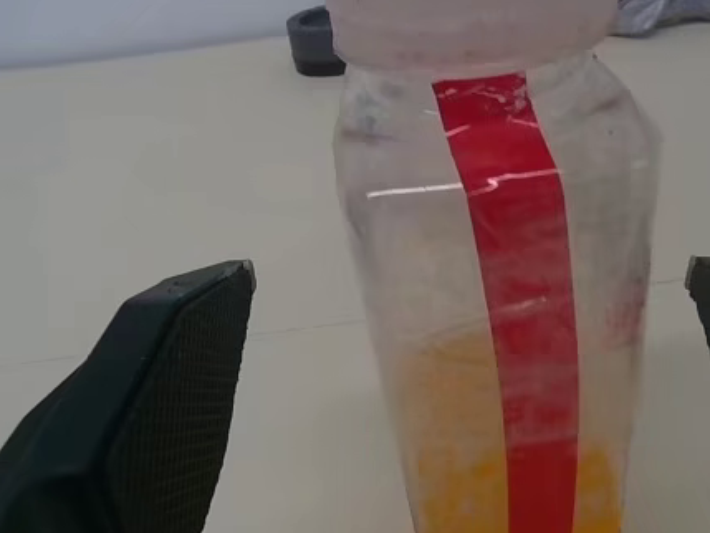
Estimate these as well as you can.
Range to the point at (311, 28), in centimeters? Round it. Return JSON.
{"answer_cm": 44}
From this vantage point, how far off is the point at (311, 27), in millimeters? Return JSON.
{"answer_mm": 442}
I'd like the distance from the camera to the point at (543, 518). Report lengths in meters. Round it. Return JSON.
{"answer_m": 0.11}
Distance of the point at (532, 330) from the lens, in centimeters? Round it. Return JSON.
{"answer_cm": 9}
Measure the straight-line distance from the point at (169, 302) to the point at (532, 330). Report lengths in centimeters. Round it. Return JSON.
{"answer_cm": 5}
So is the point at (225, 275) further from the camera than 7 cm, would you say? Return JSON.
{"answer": true}
